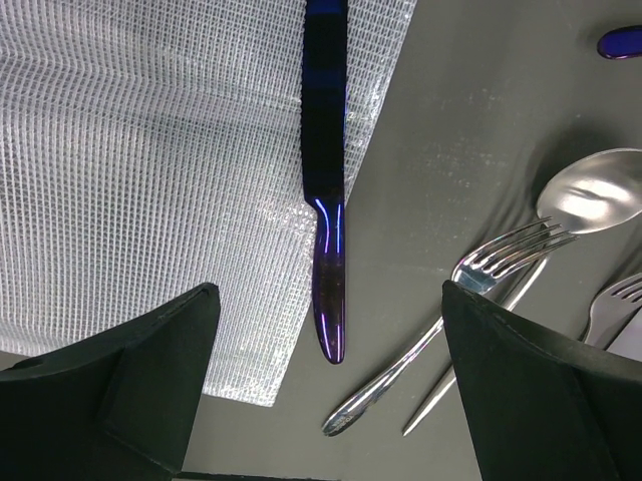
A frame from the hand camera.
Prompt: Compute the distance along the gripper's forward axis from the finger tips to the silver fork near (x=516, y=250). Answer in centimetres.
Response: 5

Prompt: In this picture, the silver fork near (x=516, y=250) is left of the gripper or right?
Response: right

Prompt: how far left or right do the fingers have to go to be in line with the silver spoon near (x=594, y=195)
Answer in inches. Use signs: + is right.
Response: +5

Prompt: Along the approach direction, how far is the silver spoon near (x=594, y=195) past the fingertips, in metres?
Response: 0.05

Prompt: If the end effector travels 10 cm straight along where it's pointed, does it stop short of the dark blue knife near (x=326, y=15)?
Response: No.

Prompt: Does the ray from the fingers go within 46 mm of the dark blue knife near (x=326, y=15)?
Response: No.

